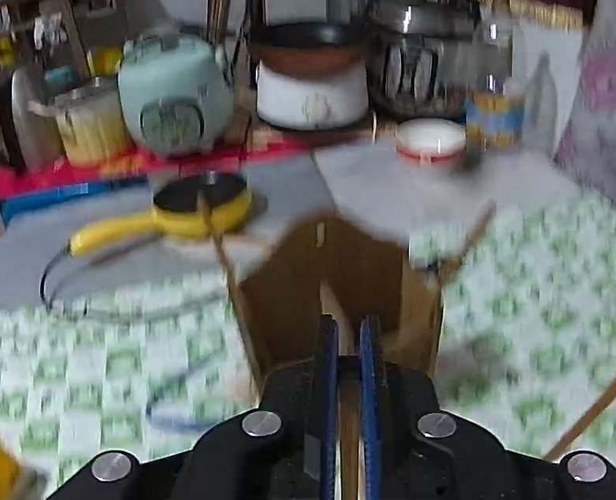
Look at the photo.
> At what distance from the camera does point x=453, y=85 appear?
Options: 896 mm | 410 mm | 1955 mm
896 mm
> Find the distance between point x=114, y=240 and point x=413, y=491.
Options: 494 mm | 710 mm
710 mm
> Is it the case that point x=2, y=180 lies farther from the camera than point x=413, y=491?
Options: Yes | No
Yes
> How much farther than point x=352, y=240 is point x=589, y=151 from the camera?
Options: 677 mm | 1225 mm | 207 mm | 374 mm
374 mm
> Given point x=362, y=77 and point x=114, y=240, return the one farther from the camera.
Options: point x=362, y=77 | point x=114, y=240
point x=362, y=77
